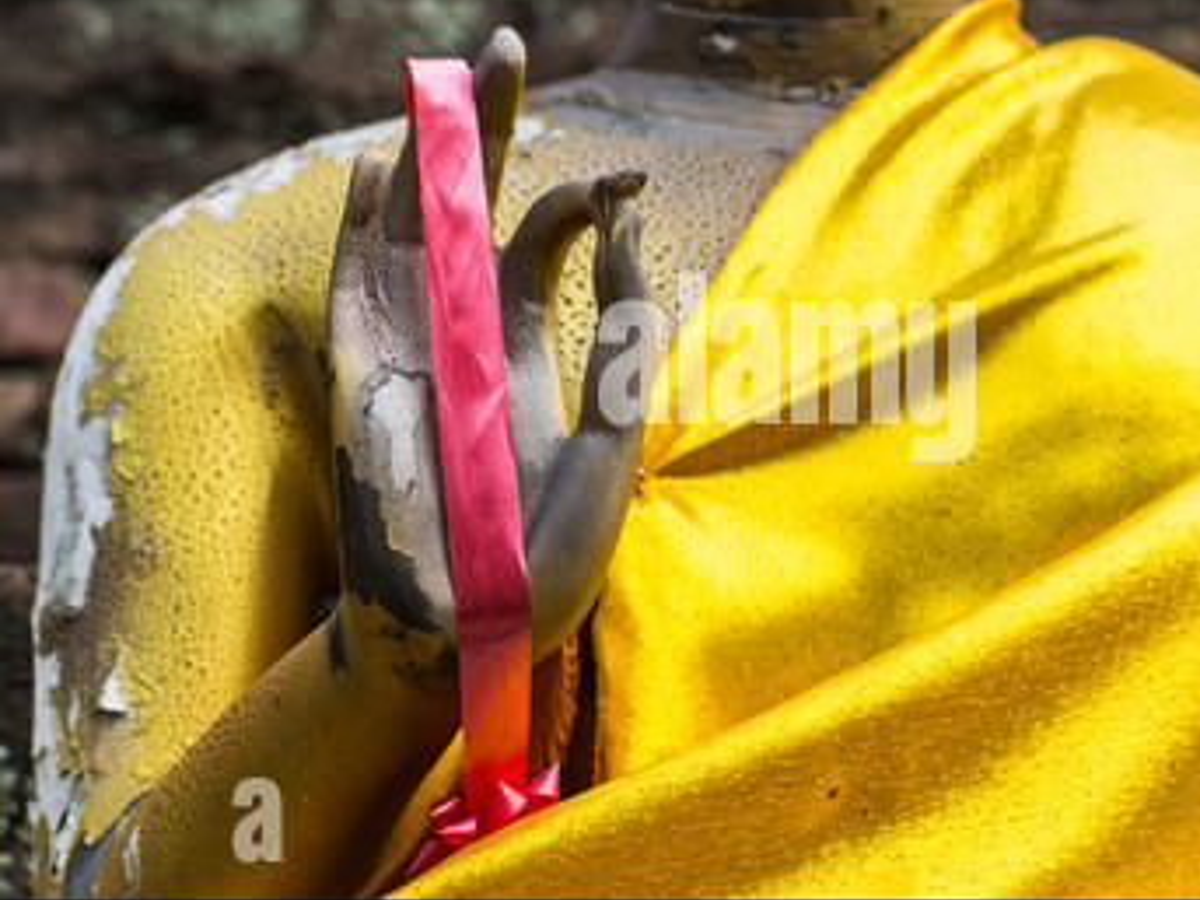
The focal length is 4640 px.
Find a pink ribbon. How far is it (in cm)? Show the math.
Pixel: (477, 467)
Edges: (442, 61), (498, 824)
Size in pixels = sqrt((498 - 442)^2 + (824 - 61)^2) = 765 px
Real size ≈ 26.0 cm
Depth = focal length * real size / size in pixels = 4640 * 26.0 / 765 = 157.7 cm
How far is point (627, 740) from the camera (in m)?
1.687
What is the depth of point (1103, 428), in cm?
174.1
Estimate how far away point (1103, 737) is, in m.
1.675
